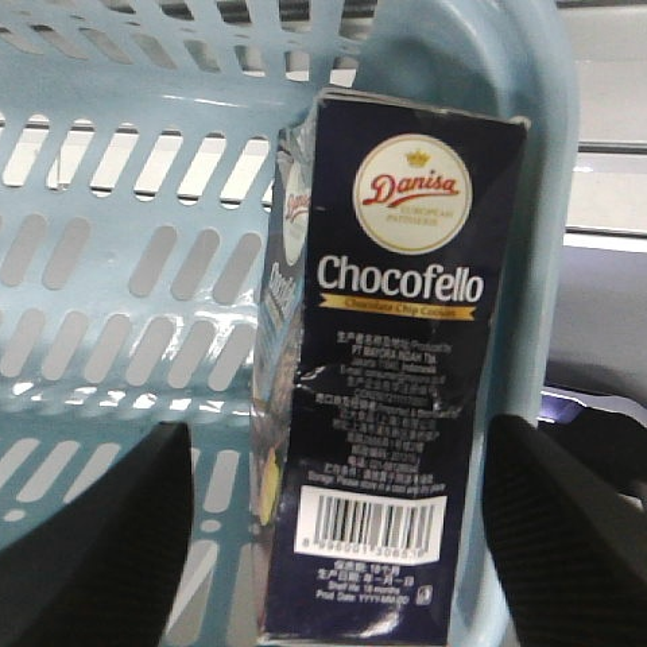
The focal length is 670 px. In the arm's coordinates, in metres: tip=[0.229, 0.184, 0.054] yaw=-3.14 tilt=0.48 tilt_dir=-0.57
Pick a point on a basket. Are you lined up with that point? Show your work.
Basket: at (89, 140)
Going straight down, the gripper lands at: (360, 449)
Error right in the picture ~ -0.158 m
Error up in the picture ~ 0.075 m
Picture right, in the arm's axes = (cos(yaw), sin(yaw)) = (cos(-3.14), sin(-3.14)) = (-1.000, -0.002)
Picture up, in the arm's axes = (-sin(yaw), cos(yaw)) = (0.002, -1.000)
Move = error right * picture right + error up * picture up = -0.158 * (-1.000, -0.002) + 0.075 * (0.002, -1.000) = (0.158, -0.075) m
Target = tip + move = (0.229, 0.184) + (0.158, -0.075) = (0.387, 0.109) m
Distance to move = sqrt(0.158**2 + (-0.075)**2) = 0.175 m
Lined up (within 0.02 m)? 0.175 >= 0.02, so no
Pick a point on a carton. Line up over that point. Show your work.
Carton: at (392, 208)
Going straight down, the gripper lands at: (360, 449)
Error right in the picture ~ 0.004 m
Error up in the picture ~ 0.047 m
Picture right, in the arm's axes = (cos(yaw), sin(yaw)) = (cos(-3.14), sin(-3.14)) = (-1.000, -0.002)
Picture up, in the arm's axes = (-sin(yaw), cos(yaw)) = (0.002, -1.000)
Move = error right * picture right + error up * picture up = 0.004 * (-1.000, -0.002) + 0.047 * (0.002, -1.000) = (-0.004, -0.047) m
Target = tip + move = (0.229, 0.184) + (-0.004, -0.047) = (0.225, 0.137) m
Distance to move = sqrt((-0.004)**2 + (-0.047)**2) = 0.047 m
Already lined up (within 0.02 m)? 0.047 >= 0.02, so no
